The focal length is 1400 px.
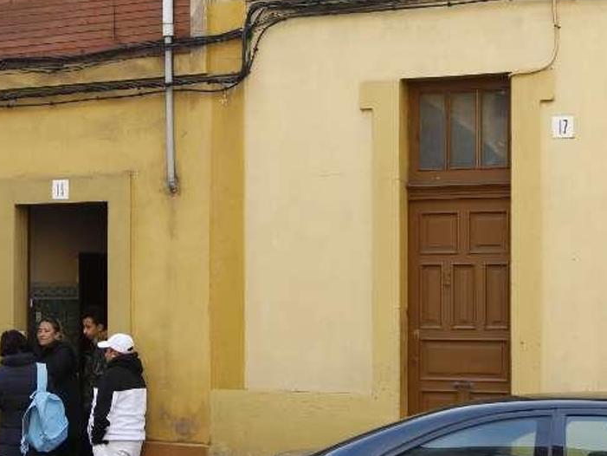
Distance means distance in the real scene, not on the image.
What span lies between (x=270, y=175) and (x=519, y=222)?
2.12 metres

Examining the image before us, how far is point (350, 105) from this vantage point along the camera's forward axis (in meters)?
11.2

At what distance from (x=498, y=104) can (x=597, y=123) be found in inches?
37.0

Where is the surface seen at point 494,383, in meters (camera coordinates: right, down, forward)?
(1.50, 1.21, 10.90)

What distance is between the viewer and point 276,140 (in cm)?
1140

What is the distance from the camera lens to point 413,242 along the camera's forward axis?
11.2 metres

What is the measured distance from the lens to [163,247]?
38.6 feet

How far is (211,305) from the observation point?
1151 cm

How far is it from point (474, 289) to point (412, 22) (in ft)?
7.06

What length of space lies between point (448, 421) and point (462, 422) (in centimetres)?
7

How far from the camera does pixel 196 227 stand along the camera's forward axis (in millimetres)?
11584

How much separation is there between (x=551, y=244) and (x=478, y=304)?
82 centimetres

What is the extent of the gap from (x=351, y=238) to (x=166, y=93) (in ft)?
6.67

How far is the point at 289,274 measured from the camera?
1131 cm

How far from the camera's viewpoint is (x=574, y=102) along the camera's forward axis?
10.5m

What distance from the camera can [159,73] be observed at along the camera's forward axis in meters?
11.8

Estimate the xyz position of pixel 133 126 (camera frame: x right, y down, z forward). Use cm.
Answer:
(-145, -87, 1192)

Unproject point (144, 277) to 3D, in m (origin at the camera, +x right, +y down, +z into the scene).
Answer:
(-1.35, 0.42, 11.84)
